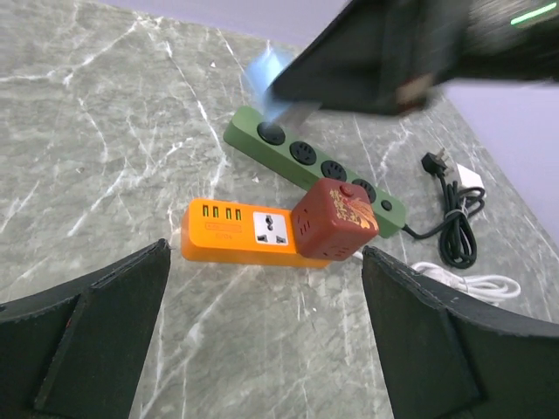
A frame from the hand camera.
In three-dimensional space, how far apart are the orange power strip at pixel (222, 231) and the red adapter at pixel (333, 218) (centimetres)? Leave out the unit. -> 9.8
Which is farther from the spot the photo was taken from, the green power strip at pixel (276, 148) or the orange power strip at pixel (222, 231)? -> green power strip
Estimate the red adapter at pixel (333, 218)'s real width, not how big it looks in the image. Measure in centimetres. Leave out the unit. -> 7.6
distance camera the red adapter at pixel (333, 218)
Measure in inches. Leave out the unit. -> 11.4
